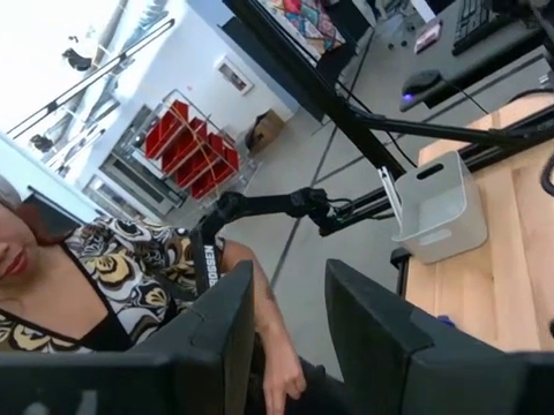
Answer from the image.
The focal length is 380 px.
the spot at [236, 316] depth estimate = 7 cm
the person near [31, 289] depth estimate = 51 cm
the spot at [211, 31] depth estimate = 455 cm
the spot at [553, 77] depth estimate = 74 cm
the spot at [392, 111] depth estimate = 310 cm
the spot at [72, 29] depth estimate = 361 cm
